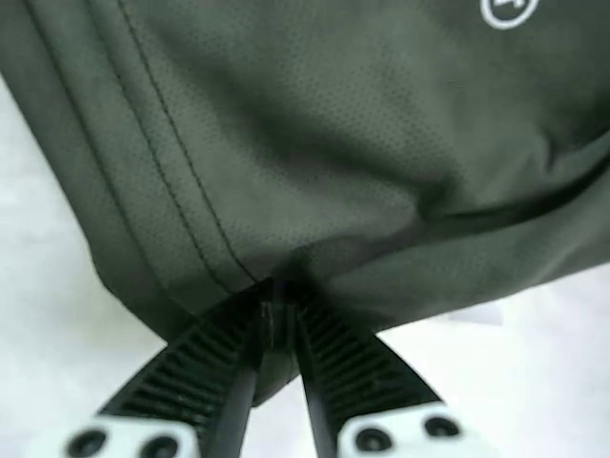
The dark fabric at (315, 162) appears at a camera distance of 4 inches.
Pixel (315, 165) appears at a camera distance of 4 inches.
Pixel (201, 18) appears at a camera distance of 4 inches.
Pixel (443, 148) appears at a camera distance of 4 inches.
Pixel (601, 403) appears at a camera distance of 5 inches.
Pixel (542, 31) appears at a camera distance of 4 inches.
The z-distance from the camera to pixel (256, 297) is 4 inches.
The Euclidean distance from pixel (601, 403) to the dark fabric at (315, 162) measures 4 inches.
